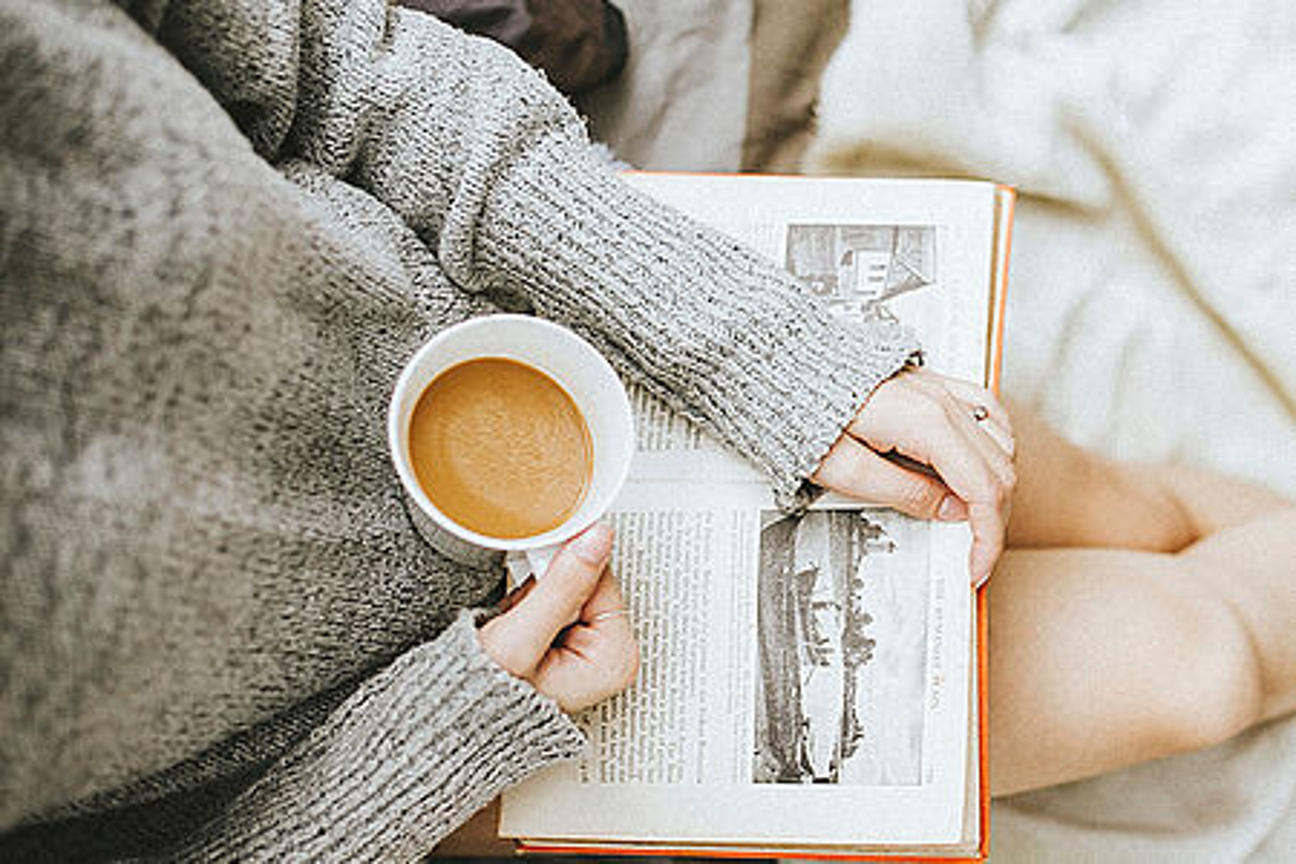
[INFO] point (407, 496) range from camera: 70.7 cm.
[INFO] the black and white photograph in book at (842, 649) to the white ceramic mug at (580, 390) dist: 15.9 cm.
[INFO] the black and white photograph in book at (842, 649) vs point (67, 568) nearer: Point (67, 568).
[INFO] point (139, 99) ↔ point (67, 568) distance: 15.0 cm.
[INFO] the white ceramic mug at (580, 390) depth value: 69.9 cm.
